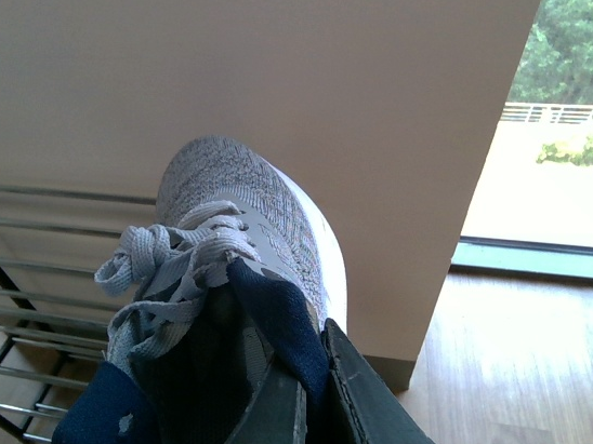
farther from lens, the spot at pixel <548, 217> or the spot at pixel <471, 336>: The spot at pixel <548, 217>.
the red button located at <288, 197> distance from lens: No red button in this image.
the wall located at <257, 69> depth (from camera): 39.0 cm.
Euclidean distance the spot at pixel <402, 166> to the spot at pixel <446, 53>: 11.3 cm.
